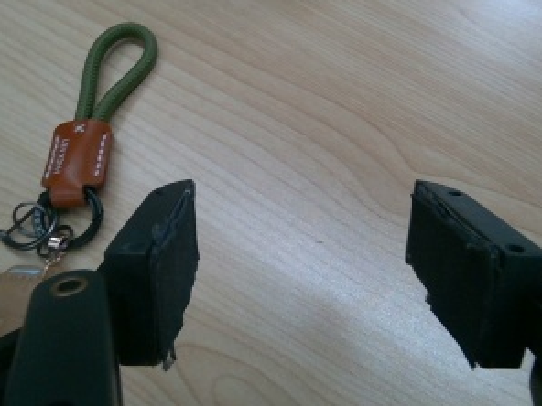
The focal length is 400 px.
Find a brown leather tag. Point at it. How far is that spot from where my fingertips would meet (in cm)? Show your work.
Where the fingertips would meet: at (300, 209), depth ~ 11.2 cm
Brown leather tag: at (75, 167), depth ~ 16.4 cm
Forward = object depth - fingertip depth = 16.4 - 11.2 = 5.2 cm
Right of the fingertips ~ -8.8 cm
Down from the fingertips ~ -1.4 cm
Total distance = sqrt(forward**2 + right**2 + down**2) = sqrt(5.2**2 + (-8.8)**2 + (-1.4)**2) = 10.3 cm
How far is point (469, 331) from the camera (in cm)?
7.4
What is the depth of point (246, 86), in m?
0.20
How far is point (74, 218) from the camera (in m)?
0.17
